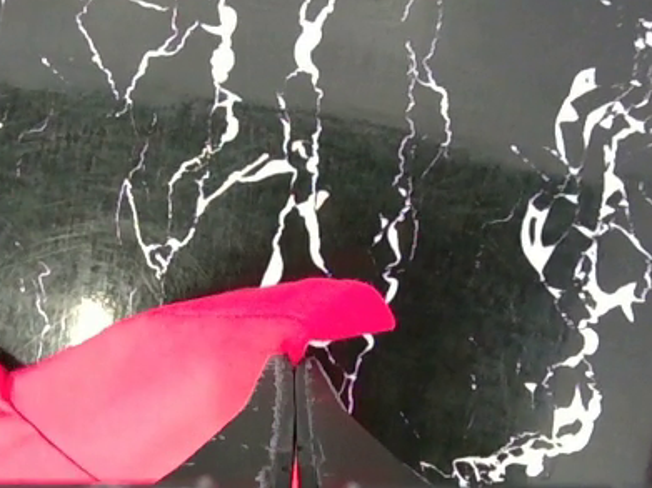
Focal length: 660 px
Operator: What depth does the camera see point (x=377, y=199) at?
Robot: Maybe 25.9 cm.
Operator: If I drew a straight line from point (x=240, y=40) to point (x=170, y=348), how long would it be?
Robot: It comes to 12.3 cm.
Operator: What depth would a depth sensor at the camera report for point (x=417, y=227)?
Robot: Its depth is about 25.9 cm.
Operator: How far does the camera sit from point (x=554, y=252)?
Robot: Depth: 25.6 cm.
Operator: Which is more close to camera, point (x=299, y=410) or point (x=277, y=248)?
Robot: Point (x=299, y=410) is the nearer one.
Operator: How far from the camera would you say point (x=240, y=40) is?
Robot: About 26.0 cm.
Operator: Is point (x=170, y=348) in excess of 50 cm from the lens? (yes/no)
Robot: no
